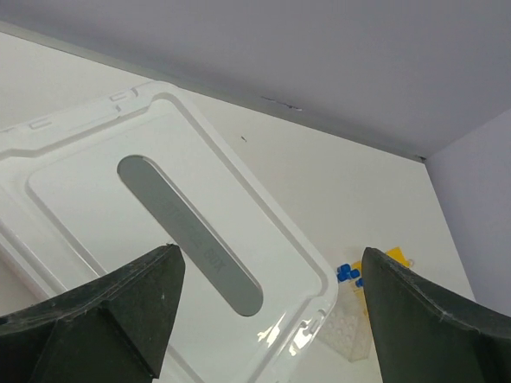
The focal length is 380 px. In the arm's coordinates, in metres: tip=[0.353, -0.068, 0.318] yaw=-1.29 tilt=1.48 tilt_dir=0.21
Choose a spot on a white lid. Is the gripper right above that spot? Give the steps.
White lid: pixel (39, 185)
Going straight down, the gripper lands at: (97, 367)
Error right in the picture ≈ -0.095 m
Error up in the picture ≈ 0.089 m
Picture right, in the arm's axes = (cos(yaw), sin(yaw)) = (cos(-1.29), sin(-1.29)) = (0.277, -0.961)
Picture up, in the arm's axes = (-sin(yaw), cos(yaw)) = (0.961, 0.277)
Move = error right * picture right + error up * picture up = -0.095 * (0.277, -0.961) + 0.089 * (0.961, 0.277) = (0.059, 0.116) m
Target = tip + move = (0.353, -0.068) + (0.059, 0.116) = (0.412, 0.048) m
Length of the move = sqrt(0.059^2 + 0.116^2) = 0.130 m
Lined up (within 0.02 m)? 0.130 >= 0.02, so no
